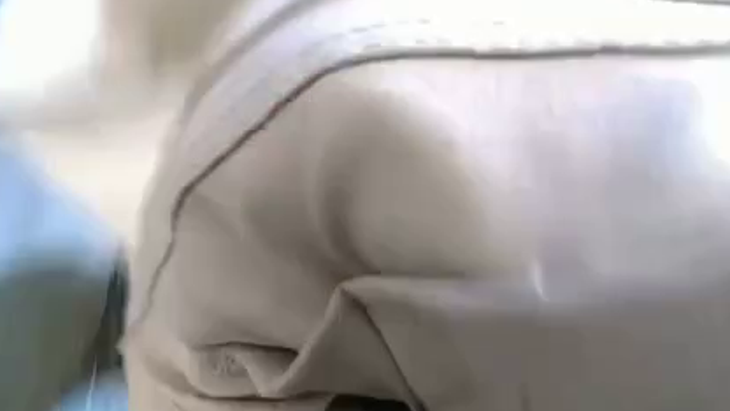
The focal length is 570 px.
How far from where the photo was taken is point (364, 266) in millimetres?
80

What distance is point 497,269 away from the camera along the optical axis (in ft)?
0.22

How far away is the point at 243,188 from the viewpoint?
9.1 centimetres

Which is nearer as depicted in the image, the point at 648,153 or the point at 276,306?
the point at 648,153

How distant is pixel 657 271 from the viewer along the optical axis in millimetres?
63

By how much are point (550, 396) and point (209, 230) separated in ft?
0.20

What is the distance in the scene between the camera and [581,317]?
63 millimetres

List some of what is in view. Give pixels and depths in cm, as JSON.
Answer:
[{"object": "beige cloth", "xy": [523, 234], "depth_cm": 6.8}]

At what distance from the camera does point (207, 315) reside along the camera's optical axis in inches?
3.85

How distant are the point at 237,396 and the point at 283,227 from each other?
3.1 centimetres

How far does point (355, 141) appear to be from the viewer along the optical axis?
0.257 feet

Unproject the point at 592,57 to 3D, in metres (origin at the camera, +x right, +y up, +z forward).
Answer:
(0.032, 0.021, 0.079)

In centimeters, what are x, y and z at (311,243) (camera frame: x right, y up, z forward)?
(-0.8, -0.6, 8.6)

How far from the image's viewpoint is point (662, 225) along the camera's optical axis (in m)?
0.07

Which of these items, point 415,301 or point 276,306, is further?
point 276,306

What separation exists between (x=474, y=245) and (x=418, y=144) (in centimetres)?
1.5

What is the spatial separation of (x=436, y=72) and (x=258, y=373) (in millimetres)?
55
